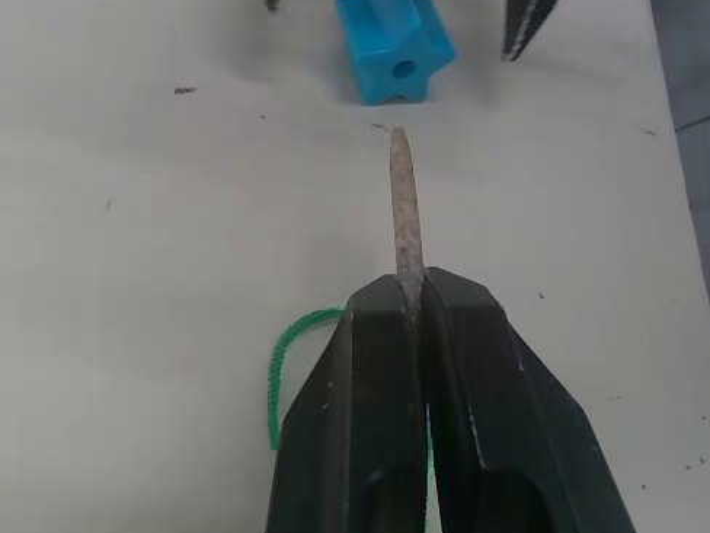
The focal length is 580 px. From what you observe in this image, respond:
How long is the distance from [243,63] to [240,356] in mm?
100

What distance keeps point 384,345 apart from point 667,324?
0.395 feet

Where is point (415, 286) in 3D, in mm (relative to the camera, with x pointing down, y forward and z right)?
(3, 90, 9)

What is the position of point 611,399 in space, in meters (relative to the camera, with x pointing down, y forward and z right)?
(0.033, 0.144, 0.065)

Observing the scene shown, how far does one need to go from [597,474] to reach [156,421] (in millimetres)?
94

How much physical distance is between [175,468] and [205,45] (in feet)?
0.431

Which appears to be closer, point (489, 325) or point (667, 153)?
point (489, 325)

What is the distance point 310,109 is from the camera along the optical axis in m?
0.178

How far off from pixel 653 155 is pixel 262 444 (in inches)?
6.31

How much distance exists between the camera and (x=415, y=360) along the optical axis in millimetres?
70

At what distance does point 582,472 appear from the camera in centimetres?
6.1

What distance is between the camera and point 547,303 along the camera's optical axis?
0.155 metres

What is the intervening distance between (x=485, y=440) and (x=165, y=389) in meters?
0.088

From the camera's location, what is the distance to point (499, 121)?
0.188 m

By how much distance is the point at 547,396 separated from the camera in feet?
0.220

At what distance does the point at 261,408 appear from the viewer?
0.129 meters

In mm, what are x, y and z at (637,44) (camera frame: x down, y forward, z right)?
(-89, 222, 113)

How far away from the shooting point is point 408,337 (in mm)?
73

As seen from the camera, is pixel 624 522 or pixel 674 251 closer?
pixel 624 522

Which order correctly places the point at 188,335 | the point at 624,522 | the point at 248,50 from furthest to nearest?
the point at 248,50 > the point at 188,335 > the point at 624,522

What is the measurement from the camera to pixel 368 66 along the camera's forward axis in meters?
0.166

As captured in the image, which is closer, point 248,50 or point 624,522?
point 624,522

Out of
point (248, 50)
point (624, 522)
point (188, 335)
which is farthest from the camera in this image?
point (248, 50)
